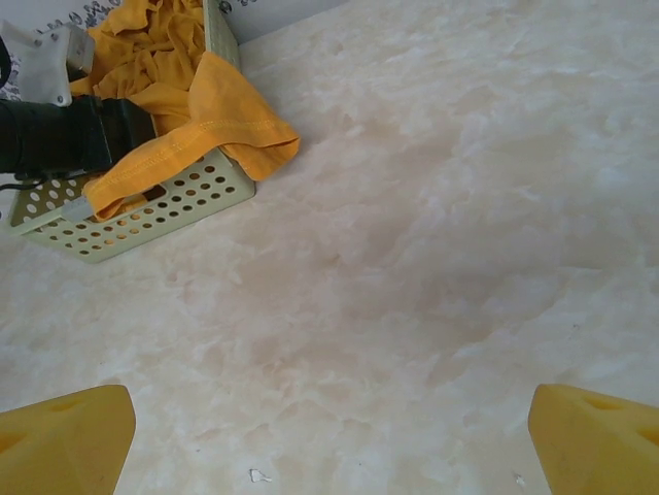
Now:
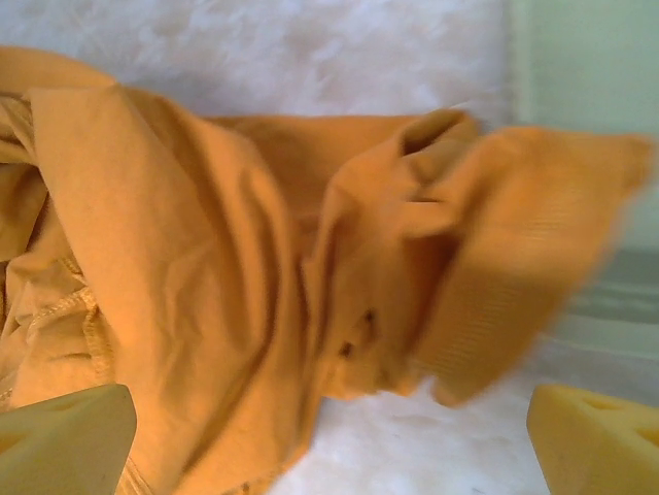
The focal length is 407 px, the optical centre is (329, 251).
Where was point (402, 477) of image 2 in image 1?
[202, 479]
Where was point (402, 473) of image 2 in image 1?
[202, 476]
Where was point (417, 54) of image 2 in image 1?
hidden
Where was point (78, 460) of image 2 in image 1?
on the gripper
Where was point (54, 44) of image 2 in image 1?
out of view
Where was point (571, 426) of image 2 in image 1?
on the gripper
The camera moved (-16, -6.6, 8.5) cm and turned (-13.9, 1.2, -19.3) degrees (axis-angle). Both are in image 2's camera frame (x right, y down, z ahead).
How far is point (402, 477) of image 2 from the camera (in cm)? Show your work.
In image 1: (202, 479)
Lens distortion: small
Corrected for the turn = (202, 479) rotated by (13.9, -1.2, 19.3) degrees = (156, 316)
Parallax in x = 156 - 402 = -246 px
Pixels from centre = 156 - 329 = -173 px
Depth = (focal length * move right - pixels from centre * move ahead) / parallax = (407 * (-16) - (-173) * 8.5) / (-246) = (-6512 - (-1470.5)) / (-246) = -5041.5 / (-246) = 20.5 cm
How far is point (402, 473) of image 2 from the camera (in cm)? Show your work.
In image 1: (202, 476)
Lens distortion: small
Corrected for the turn = (202, 476) rotated by (13.9, -1.2, 19.3) degrees = (157, 313)
Parallax in x = 157 - 402 = -245 px
Pixels from centre = 157 - 329 = -172 px
Depth = (focal length * move right - pixels from centre * move ahead) / parallax = (407 * (-16) - (-172) * 8.5) / (-245) = (-6512 - (-1462)) / (-245) = -5050 / (-245) = 20.6 cm
